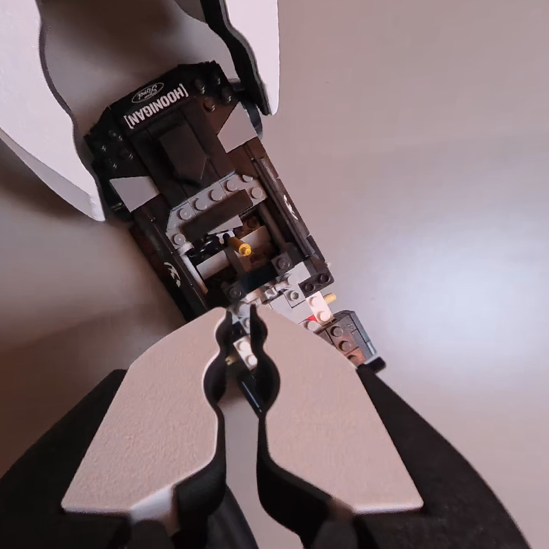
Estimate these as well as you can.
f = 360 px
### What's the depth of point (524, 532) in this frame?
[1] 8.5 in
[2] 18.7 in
1

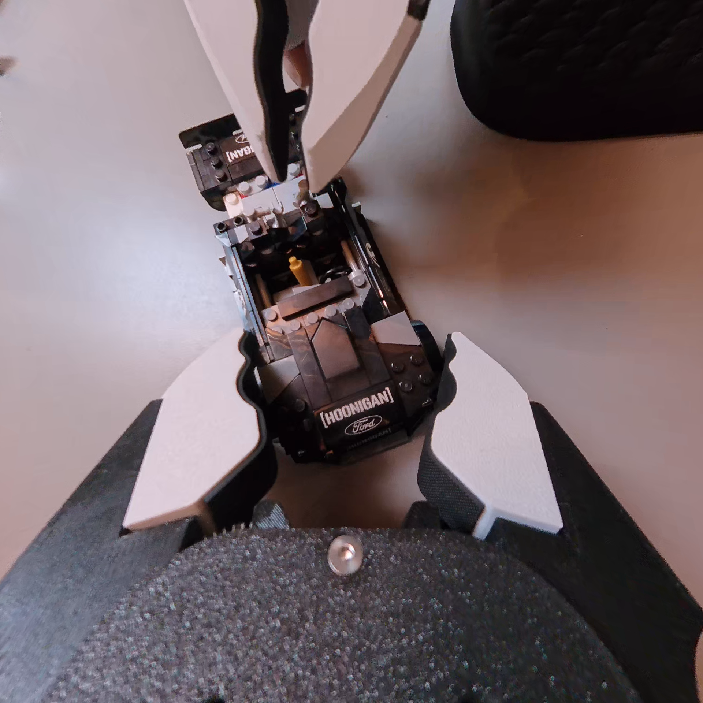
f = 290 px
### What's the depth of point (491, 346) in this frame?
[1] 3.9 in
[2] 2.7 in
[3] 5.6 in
3

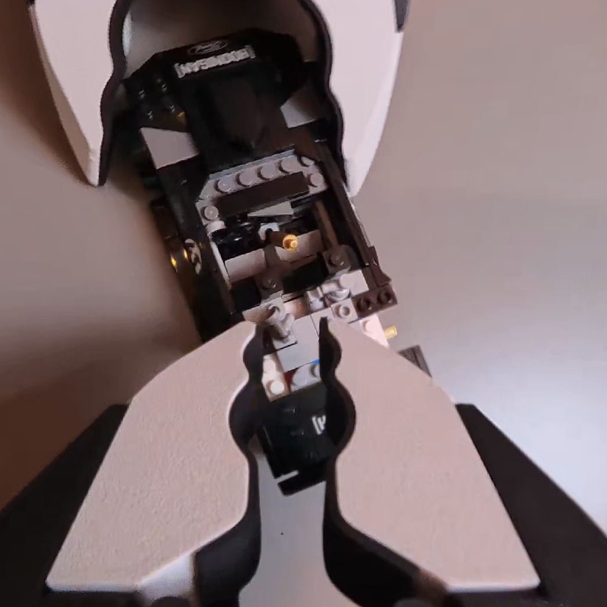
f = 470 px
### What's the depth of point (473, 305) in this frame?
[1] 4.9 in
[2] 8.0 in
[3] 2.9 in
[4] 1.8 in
2

